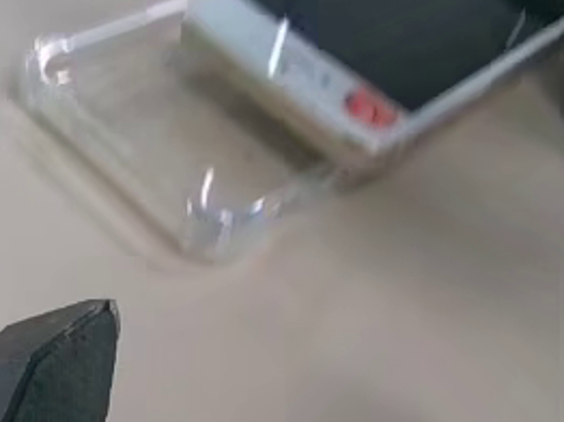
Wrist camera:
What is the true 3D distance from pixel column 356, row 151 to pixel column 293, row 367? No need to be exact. approximately 0.05 m
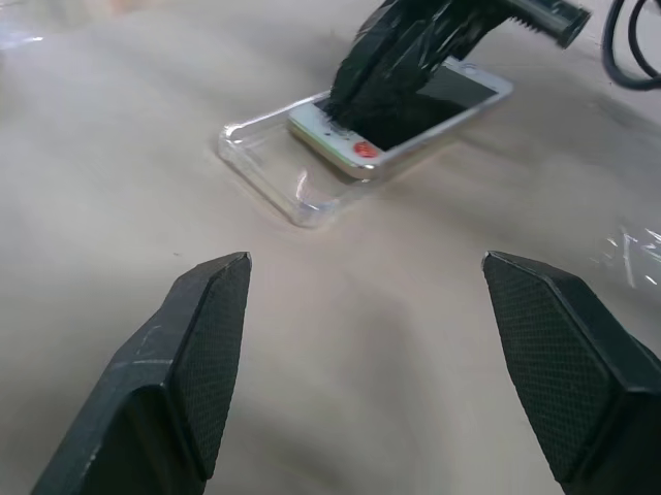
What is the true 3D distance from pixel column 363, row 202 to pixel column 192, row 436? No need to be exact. approximately 0.12 m
